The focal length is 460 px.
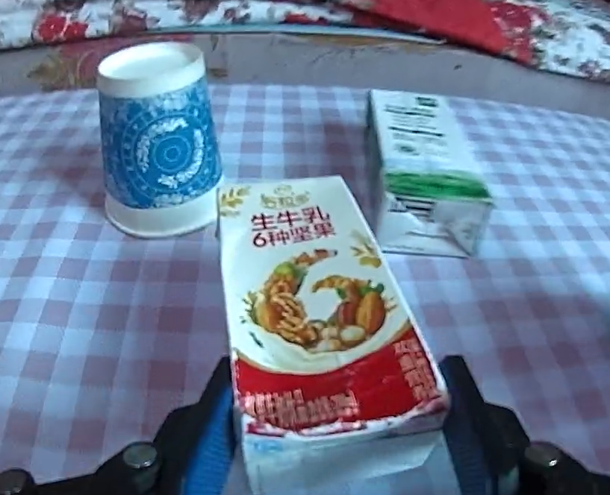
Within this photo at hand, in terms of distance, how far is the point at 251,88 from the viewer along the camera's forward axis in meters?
0.373

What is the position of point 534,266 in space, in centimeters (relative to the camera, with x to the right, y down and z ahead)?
(12.4, 1.0, 22.5)

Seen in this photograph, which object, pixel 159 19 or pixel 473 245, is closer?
pixel 473 245

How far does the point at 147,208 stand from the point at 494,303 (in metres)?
0.176

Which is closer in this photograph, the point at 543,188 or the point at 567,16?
the point at 543,188

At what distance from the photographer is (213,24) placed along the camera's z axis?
0.404 metres

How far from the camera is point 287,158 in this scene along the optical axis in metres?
0.291

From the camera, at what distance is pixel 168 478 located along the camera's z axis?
7.0 cm

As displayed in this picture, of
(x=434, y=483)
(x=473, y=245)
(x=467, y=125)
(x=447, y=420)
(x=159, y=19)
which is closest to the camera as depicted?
(x=447, y=420)

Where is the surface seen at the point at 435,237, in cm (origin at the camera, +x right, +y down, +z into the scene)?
(6.4, -0.5, 22.0)

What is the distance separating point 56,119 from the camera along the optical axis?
0.323m

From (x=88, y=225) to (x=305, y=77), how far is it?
283 mm

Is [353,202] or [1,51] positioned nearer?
[353,202]

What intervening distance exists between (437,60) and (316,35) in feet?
0.420

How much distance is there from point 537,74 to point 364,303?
0.454 m

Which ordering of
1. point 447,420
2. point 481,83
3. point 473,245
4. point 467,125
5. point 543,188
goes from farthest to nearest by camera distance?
point 481,83 > point 467,125 > point 543,188 > point 473,245 > point 447,420

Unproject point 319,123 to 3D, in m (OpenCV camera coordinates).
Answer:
(0.010, -0.092, 0.330)

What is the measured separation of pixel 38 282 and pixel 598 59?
59.1 cm

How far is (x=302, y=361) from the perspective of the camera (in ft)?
0.358

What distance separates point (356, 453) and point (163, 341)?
109 millimetres

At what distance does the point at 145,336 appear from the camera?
182 millimetres

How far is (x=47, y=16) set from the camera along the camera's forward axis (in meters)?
0.374

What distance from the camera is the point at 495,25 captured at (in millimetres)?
428
